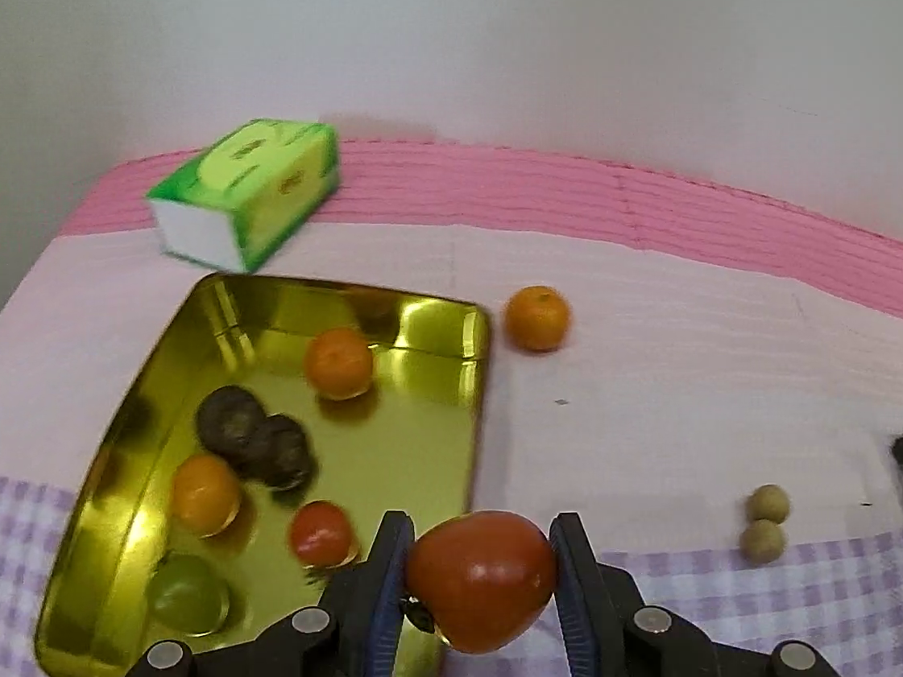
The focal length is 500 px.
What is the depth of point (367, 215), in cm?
37.3
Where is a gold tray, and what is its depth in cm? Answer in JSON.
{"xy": [398, 447], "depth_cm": 25.8}
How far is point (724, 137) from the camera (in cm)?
42.6
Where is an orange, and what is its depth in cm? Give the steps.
Pixel: (340, 363)
Endpoints: (338, 328), (338, 400)
Size in pixels = 400 - 328 = 72 px
Real size ≈ 3.9 cm
Depth = focal length × real size / size in pixels = 500 × 3.9 / 72 = 27.1 cm
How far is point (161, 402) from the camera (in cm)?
23.2
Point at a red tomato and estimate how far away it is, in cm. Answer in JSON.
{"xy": [322, 537], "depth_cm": 20.1}
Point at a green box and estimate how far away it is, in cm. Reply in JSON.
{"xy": [242, 196], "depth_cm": 28.3}
